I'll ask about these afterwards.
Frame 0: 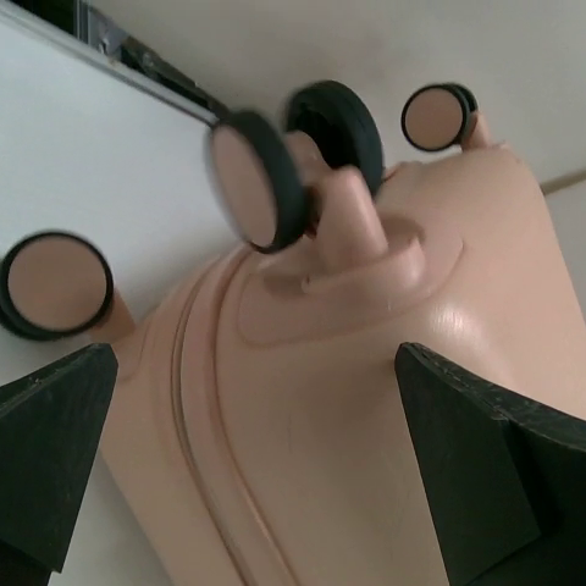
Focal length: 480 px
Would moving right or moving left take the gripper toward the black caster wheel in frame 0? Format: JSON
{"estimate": "left"}
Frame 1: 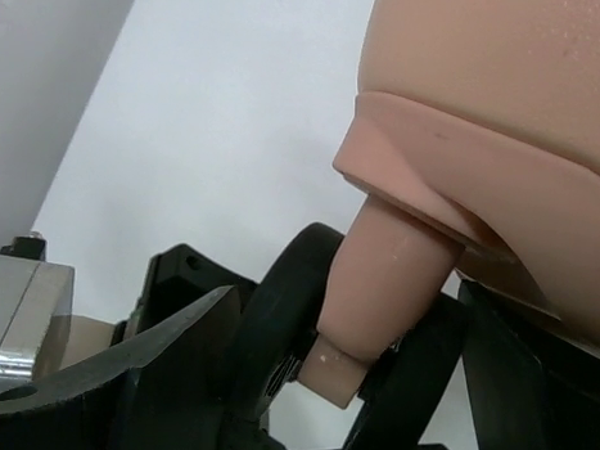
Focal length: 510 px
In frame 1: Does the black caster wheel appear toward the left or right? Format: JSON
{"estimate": "right"}
